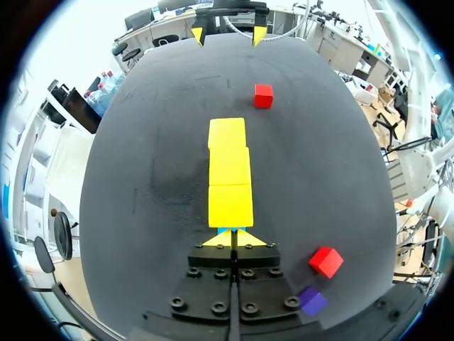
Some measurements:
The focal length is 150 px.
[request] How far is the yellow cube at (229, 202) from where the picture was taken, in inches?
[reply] It's roughly 4.0 inches from the lens.
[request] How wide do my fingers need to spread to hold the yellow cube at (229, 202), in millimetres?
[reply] Probably around 30 millimetres.
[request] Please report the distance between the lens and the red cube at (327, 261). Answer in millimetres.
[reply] It's about 131 millimetres away.
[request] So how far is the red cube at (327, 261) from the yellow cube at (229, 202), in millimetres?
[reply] Just about 147 millimetres.
